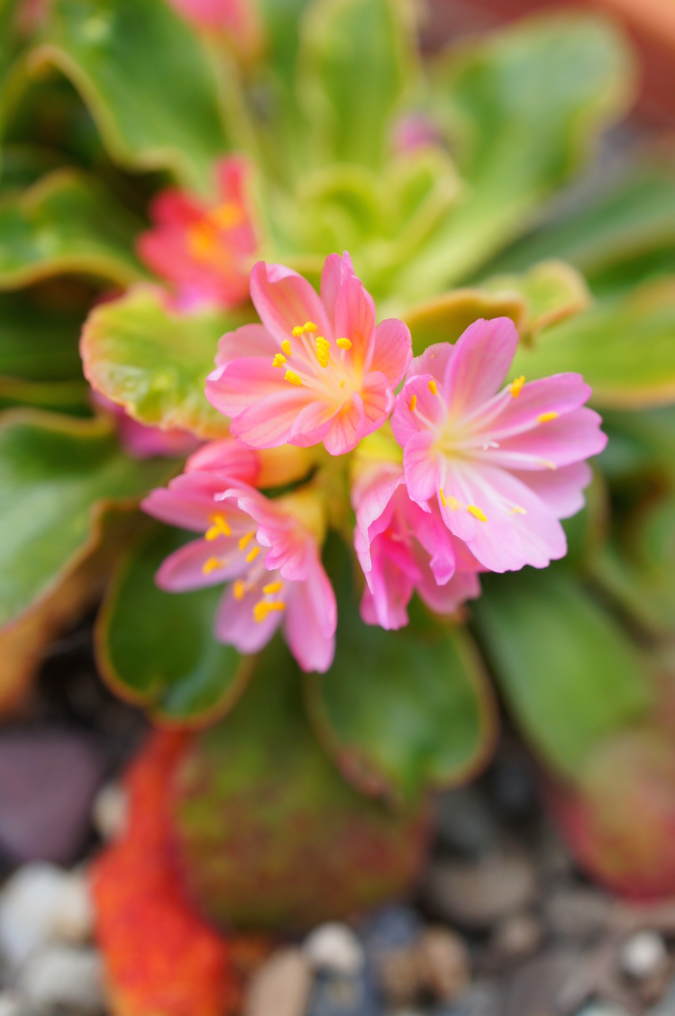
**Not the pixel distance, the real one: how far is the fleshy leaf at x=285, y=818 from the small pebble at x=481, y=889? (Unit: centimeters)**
Straight line: 3.2 centimetres.

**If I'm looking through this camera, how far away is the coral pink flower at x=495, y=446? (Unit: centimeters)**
It's 13.7 centimetres away.

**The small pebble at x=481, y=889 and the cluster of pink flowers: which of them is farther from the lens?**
The small pebble is further.

